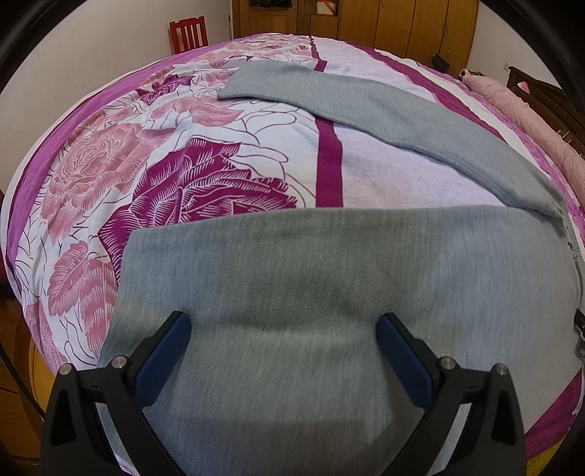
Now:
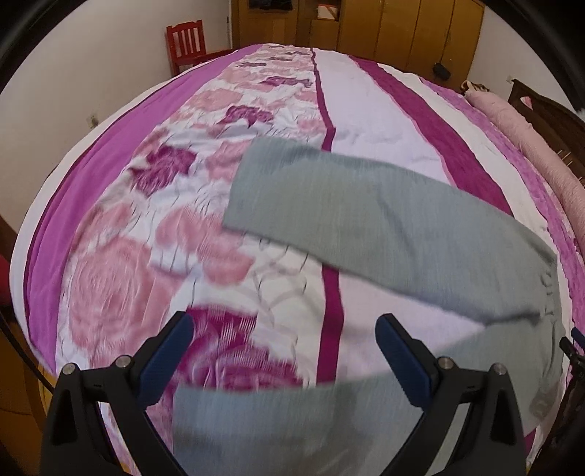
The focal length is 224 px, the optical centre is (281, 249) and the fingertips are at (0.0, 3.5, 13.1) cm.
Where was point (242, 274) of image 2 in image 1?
[230, 120]
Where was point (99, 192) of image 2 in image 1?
[105, 104]
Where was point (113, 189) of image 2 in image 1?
[118, 101]
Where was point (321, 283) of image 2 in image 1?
[314, 124]
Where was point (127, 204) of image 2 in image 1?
[130, 107]
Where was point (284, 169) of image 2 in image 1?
[278, 76]
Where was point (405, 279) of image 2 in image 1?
[407, 139]
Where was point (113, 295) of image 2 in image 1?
[96, 158]
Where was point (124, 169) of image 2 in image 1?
[130, 92]
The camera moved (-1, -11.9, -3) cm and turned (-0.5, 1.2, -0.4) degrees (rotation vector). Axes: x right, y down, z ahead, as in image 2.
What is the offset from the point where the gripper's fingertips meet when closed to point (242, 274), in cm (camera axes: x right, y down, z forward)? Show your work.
In image 1: (230, 120)
Lens distortion: too large to triangulate
Estimated depth: about 17.4 cm
Right of the camera = (x - centre x) * depth / focal length = (242 - 281) * 17.4 / 224 = -3.0 cm
Down from the camera = (y - centre y) * depth / focal length = (274 - 249) * 17.4 / 224 = 1.9 cm
From the fingertips = (right, down, depth) - fingertips = (-3.0, 1.9, 17.4) - (0.0, 3.5, 13.1) = (-3.0, -1.6, 4.3) cm
Between the fingers? no
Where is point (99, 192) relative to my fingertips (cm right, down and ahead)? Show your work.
In image 1: (105, 104)
Lens distortion: too large to triangulate
Estimated depth: about 19.9 cm
Right of the camera: about -22.1 cm
Down from the camera: about -6.9 cm
From the fingertips = (right, down, depth) - fingertips = (-22.1, -6.9, 19.9) - (0.0, 3.5, 13.1) = (-22.1, -10.4, 6.8) cm
Between the fingers? no
